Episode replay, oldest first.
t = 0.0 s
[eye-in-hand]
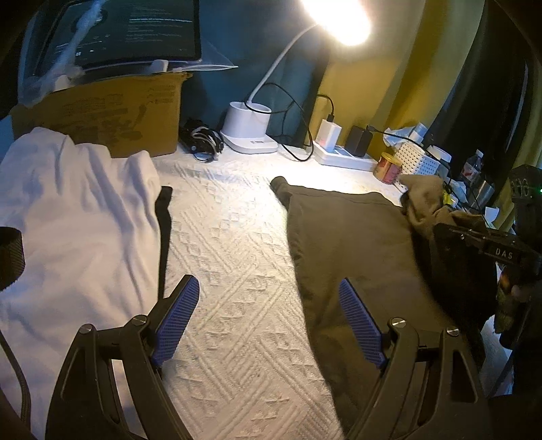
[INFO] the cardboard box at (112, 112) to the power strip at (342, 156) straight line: 41.7 cm
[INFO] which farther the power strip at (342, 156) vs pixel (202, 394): The power strip at (342, 156)
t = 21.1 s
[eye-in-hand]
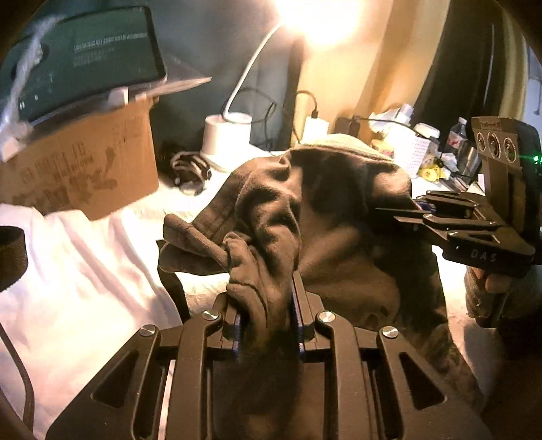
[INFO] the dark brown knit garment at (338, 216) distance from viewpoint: 13.5 cm
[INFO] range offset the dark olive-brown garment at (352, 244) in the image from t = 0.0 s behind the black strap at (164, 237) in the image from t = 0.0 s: 5.5 cm
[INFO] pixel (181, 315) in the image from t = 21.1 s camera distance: 13.3 cm
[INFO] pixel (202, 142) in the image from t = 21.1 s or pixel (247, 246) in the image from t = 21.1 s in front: Pixel (247, 246) in the image from t = 21.1 s
